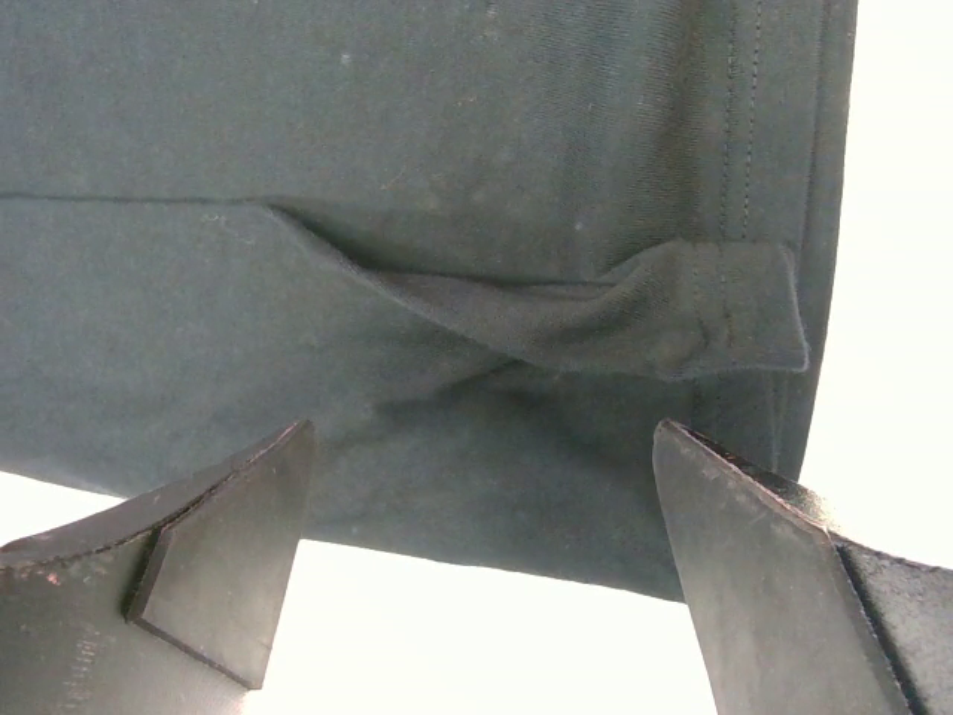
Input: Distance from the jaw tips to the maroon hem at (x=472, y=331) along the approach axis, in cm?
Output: Maroon hem not found
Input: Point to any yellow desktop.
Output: Not in frame
